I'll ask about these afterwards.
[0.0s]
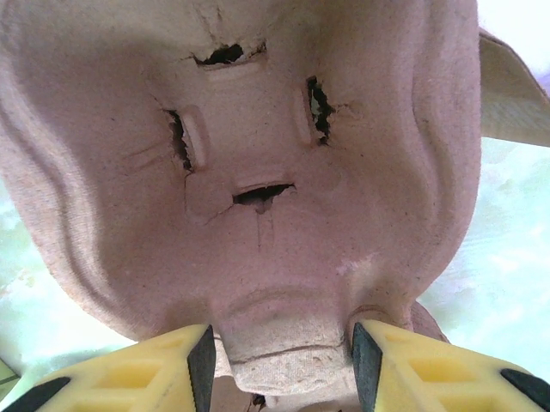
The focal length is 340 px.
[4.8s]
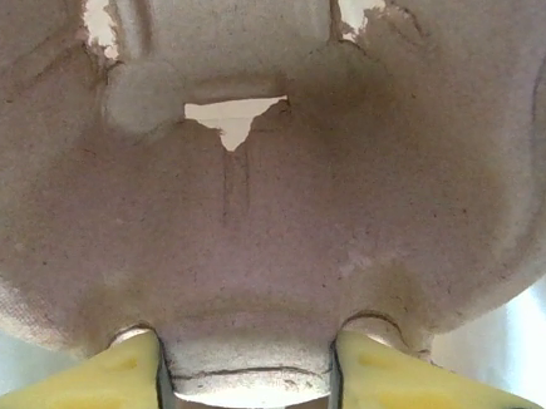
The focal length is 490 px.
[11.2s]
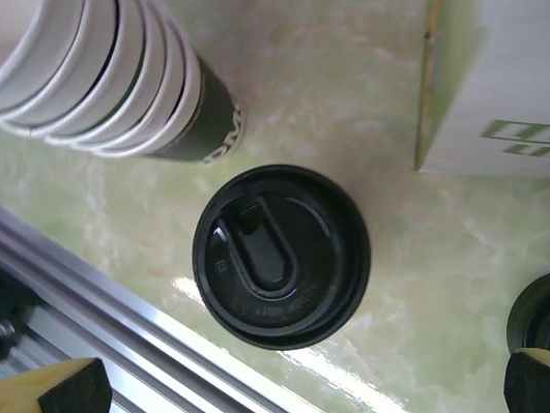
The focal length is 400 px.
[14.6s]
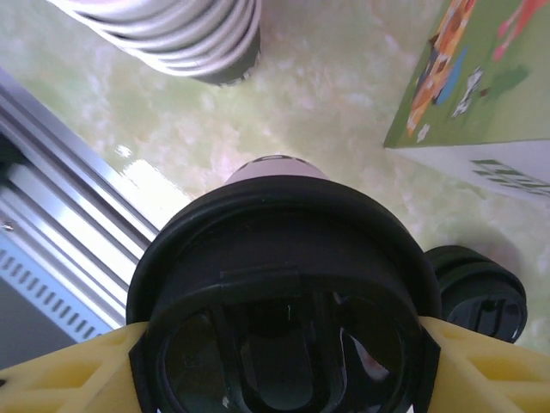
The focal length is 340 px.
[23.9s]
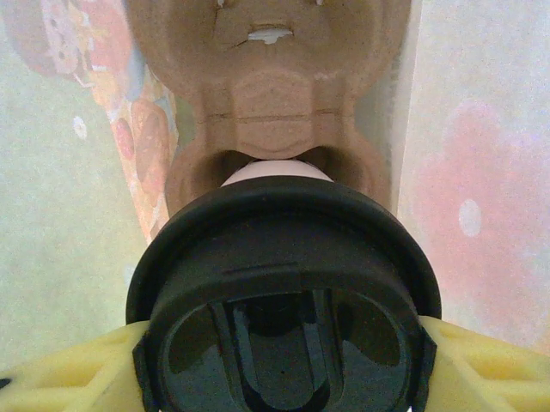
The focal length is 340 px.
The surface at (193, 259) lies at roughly 8.1 cm from the camera.
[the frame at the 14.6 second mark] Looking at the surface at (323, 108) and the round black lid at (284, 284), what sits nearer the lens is the round black lid at (284, 284).
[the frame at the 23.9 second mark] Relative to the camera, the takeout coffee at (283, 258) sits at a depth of 7.1 cm.
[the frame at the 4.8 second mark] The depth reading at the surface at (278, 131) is 12.1 cm.
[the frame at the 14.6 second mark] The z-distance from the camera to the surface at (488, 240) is 31.0 cm.
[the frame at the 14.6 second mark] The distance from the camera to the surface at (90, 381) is 6.3 cm.
